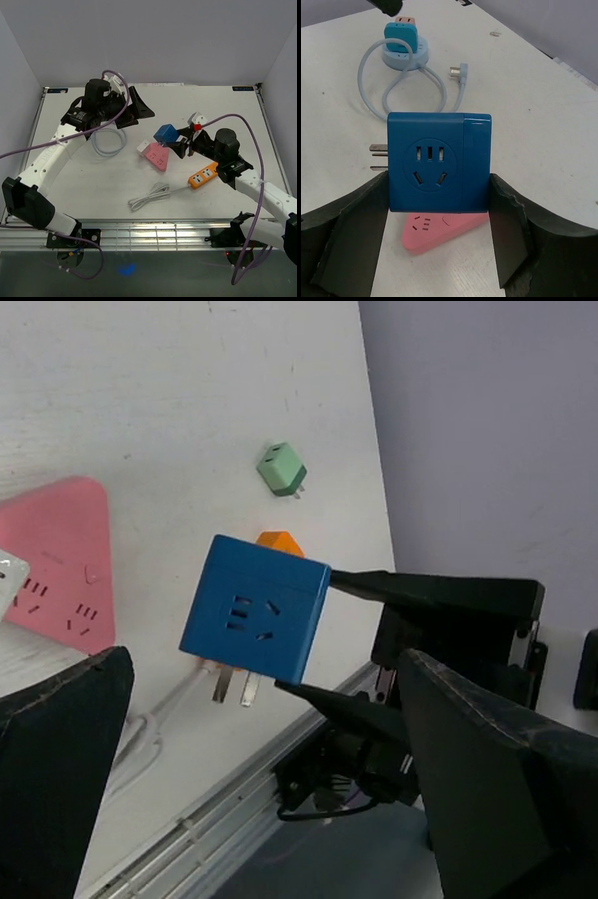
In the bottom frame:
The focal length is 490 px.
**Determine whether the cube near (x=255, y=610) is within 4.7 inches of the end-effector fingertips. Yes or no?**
yes

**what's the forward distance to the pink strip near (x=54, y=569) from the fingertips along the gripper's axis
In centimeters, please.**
15.5

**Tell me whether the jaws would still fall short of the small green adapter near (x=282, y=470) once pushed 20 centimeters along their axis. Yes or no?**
yes

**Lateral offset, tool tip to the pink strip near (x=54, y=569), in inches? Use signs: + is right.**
-6.1

